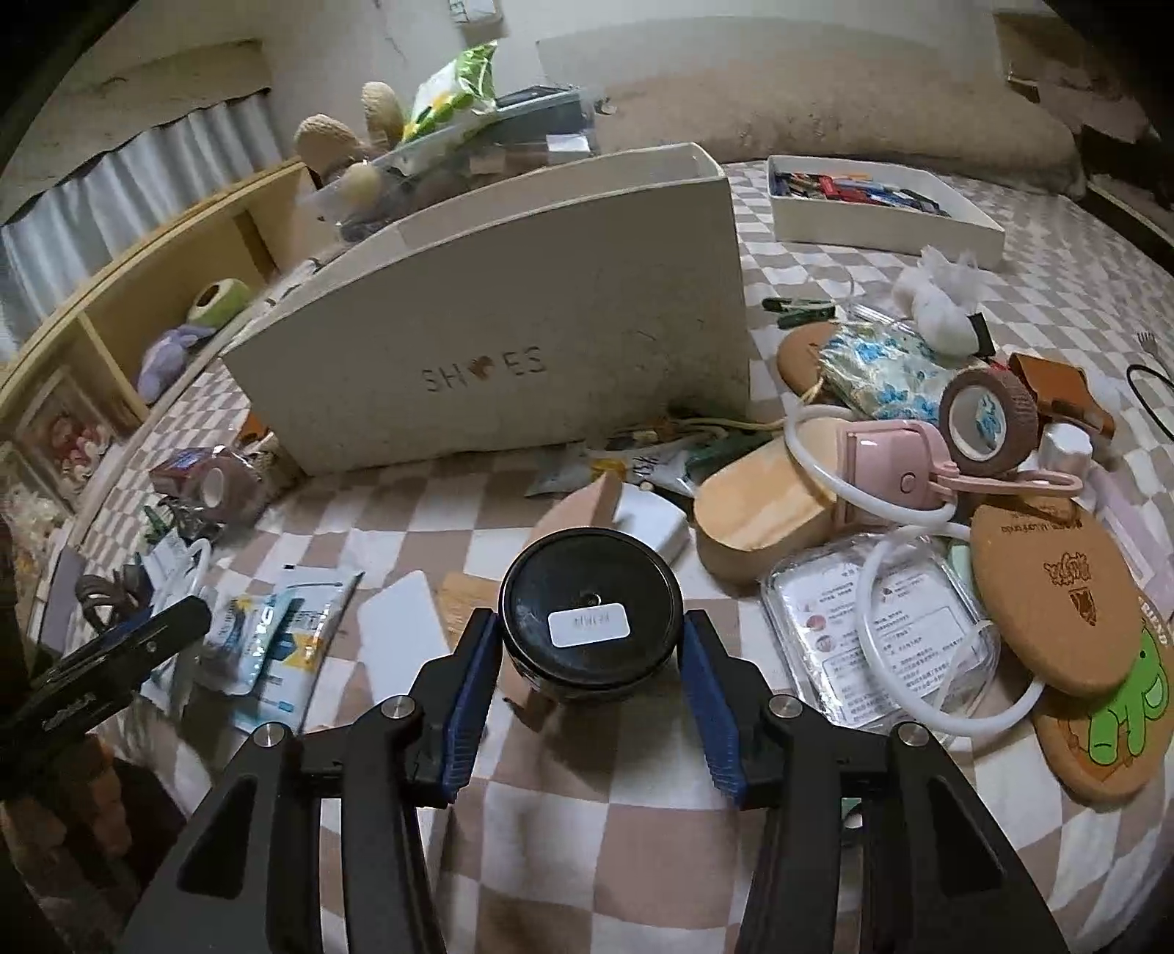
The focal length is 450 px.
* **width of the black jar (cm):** 4.7
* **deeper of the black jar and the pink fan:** pink fan
